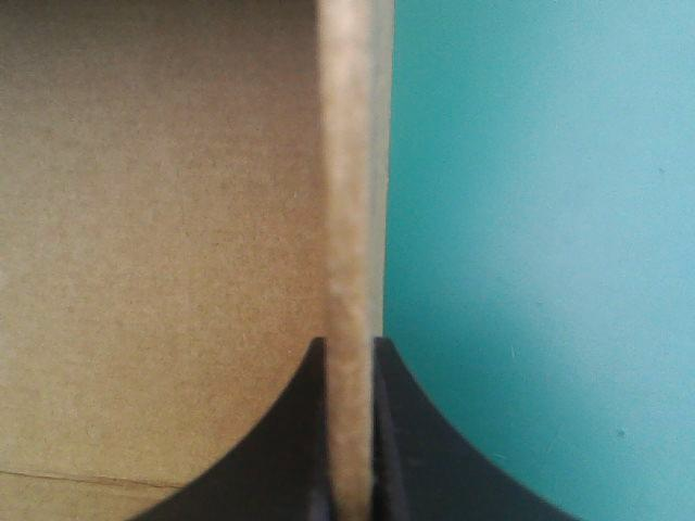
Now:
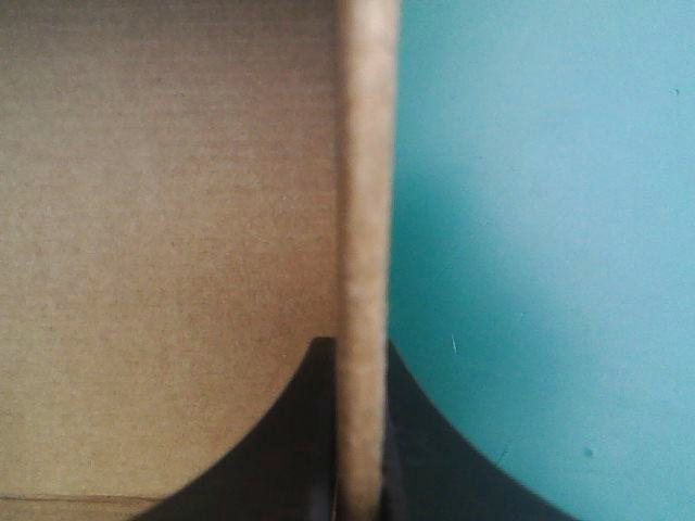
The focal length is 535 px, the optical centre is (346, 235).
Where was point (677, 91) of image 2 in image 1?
[645, 163]
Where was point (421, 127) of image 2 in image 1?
[467, 193]
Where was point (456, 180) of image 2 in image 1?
[493, 228]
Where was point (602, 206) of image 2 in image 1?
[599, 241]
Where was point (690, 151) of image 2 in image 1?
[658, 202]
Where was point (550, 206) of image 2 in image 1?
[561, 243]
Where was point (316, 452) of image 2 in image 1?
on the gripper
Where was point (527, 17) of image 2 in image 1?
[537, 119]
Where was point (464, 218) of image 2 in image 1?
[500, 254]
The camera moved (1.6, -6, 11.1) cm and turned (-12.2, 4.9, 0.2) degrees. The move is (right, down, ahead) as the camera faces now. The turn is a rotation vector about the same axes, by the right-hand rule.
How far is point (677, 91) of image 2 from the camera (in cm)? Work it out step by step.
In image 1: (645, 163)
Lens distortion: small
Corrected for the turn = (645, 163) rotated by (12.2, -4.9, -0.2) degrees = (601, 47)
Parallax in x = 601 - 677 = -76 px
Pixels from centre = 601 - 346 = 255 px
Depth = (focal length × move right - pixels from centre × move ahead) / parallax = (535 × 1.6 - 255 × 11.1) / (-76) = (856 - 2830.5) / (-76) = -1974.5 / (-76) = 26.0 cm
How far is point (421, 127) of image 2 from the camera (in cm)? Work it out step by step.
In image 1: (467, 193)
Lens distortion: small
Corrected for the turn = (467, 193) rotated by (12.2, -4.9, -0.2) degrees = (423, 76)
Parallax in y = 76 - 127 = -51 px
Pixels from centre = 76 - 235 = -159 px
Depth = (focal length × move down - pixels from centre × move ahead) / parallax = (535 × (-6) - (-159) × 11.1) / (-51) = (-3210 - (-1764.9)) / (-51) = -1445.1 / (-51) = 28.3 cm
